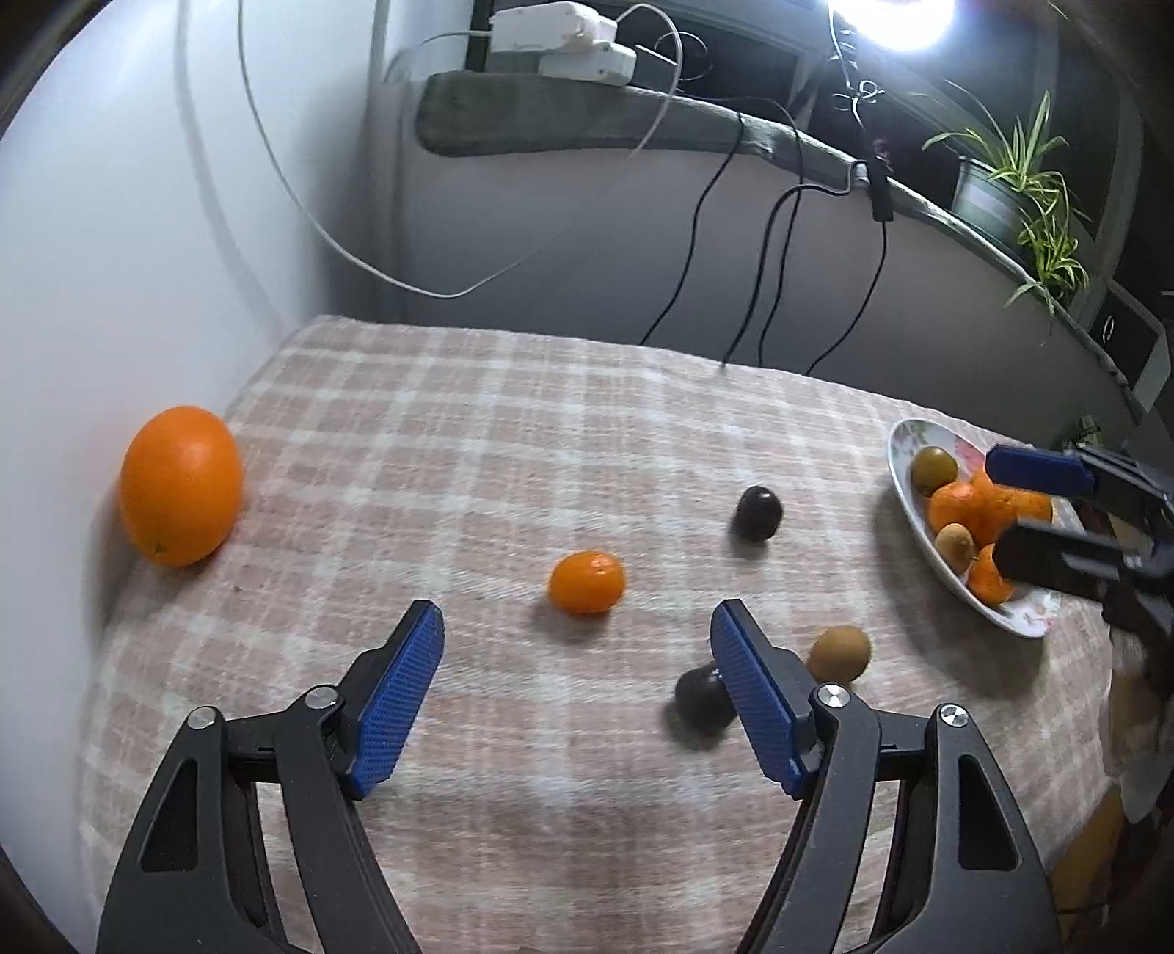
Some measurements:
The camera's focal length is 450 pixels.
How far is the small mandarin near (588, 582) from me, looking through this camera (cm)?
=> Roughly 16.2 cm.
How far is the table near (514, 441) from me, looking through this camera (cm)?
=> Roughly 22.9 cm.
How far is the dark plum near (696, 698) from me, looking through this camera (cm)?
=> Roughly 13.5 cm.
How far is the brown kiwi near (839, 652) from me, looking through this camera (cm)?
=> Roughly 14.9 cm.
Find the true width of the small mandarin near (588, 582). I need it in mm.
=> 29 mm
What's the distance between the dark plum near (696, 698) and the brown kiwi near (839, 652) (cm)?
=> ~6.6 cm
